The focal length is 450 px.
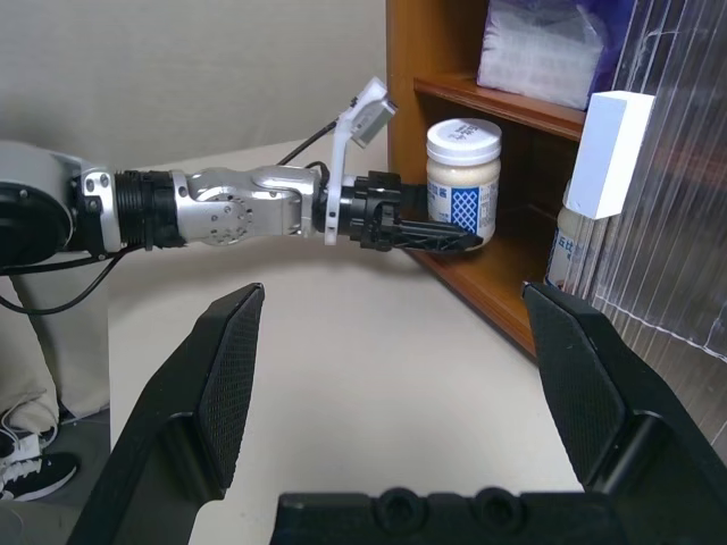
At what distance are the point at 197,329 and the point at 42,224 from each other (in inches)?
10.01

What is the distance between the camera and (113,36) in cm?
82.7

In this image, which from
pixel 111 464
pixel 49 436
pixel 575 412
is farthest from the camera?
pixel 49 436

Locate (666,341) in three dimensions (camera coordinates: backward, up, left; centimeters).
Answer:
(-22.0, -3.5, -15.3)

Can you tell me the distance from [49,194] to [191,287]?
0.505ft

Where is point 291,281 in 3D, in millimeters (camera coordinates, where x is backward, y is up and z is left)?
(-414, -9, 62)

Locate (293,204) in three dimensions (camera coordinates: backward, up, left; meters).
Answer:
(-0.342, 0.051, 0.050)

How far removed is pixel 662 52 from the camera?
0.184 m

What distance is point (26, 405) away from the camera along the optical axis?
1071mm

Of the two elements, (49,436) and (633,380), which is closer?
(633,380)

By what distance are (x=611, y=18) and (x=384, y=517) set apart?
285 millimetres

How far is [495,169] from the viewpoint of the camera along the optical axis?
0.343 metres

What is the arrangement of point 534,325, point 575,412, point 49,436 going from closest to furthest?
point 575,412 < point 534,325 < point 49,436

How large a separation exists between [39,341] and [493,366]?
110.9 cm

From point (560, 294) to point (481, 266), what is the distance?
292mm

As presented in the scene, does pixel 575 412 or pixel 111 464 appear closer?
pixel 111 464

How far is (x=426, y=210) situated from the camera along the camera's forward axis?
372 mm

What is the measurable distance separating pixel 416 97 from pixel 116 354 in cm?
31.5

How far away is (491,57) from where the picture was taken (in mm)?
306

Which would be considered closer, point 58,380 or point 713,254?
point 713,254

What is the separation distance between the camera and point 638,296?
226 mm

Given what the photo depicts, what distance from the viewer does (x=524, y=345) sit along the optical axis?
0.312 meters

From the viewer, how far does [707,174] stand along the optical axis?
0.602 ft
